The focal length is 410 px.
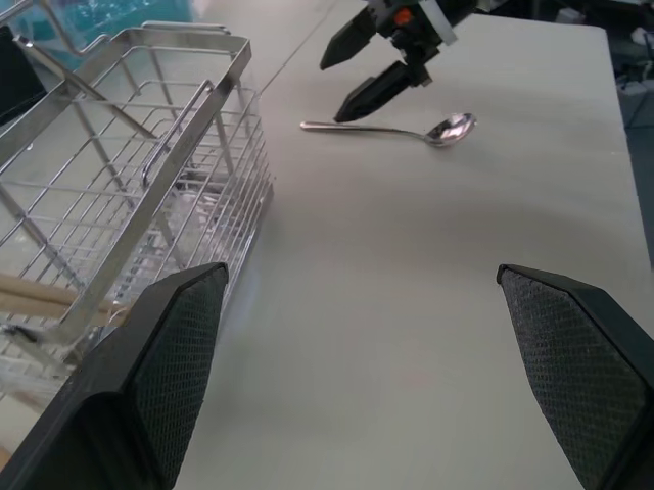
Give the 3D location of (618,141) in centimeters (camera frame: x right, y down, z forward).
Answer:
(29.2, -10.6, 40.0)

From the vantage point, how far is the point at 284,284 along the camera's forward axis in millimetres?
292

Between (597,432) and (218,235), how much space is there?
0.25 m

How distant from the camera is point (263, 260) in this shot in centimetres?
30.6

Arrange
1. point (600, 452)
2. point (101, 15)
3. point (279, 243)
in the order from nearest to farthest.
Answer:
1. point (600, 452)
2. point (279, 243)
3. point (101, 15)

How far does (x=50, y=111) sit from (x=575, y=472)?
0.27 meters

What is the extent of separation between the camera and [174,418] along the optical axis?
0.224 feet

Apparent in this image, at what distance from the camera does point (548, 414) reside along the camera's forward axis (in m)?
0.08

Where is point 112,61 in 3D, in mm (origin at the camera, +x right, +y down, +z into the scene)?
(-133, -116, 250)

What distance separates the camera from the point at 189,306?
7.7 centimetres

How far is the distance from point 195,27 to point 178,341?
243 mm

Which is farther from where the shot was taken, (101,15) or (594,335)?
(101,15)

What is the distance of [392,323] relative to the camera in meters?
0.27

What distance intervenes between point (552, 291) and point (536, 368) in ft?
0.06

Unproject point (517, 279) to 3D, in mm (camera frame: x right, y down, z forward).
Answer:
(45, 8, 94)

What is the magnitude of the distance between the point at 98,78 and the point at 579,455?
28.3 centimetres

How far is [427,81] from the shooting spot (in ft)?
1.06

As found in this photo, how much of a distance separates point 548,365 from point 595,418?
0.62 inches

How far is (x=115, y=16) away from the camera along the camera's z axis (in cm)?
48.8

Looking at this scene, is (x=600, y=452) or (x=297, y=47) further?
(x=297, y=47)

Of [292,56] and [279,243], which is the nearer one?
[279,243]

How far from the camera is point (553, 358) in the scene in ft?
0.26

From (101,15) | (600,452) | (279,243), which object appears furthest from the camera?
(101,15)
